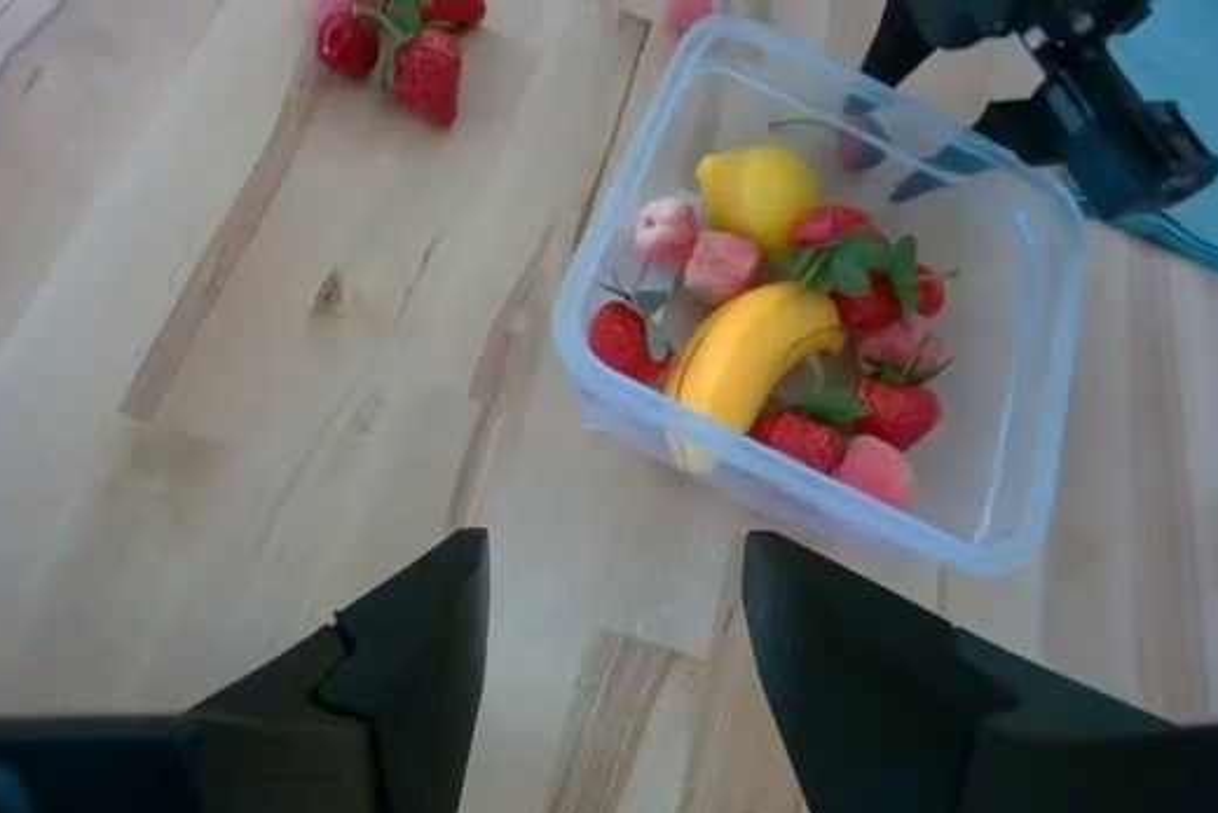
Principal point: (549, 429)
Question: I need the 3D location of the yellow banana in the camera's coordinate frame (x right, y up, z backward). What is it in inches?
Answer: (2.8, 1.1, -10.8)

Question: Using the camera axes x right, y up, z backward, what are the x, y, z coordinates of the lemon in inches?
Answer: (3.3, 3.8, -11.7)

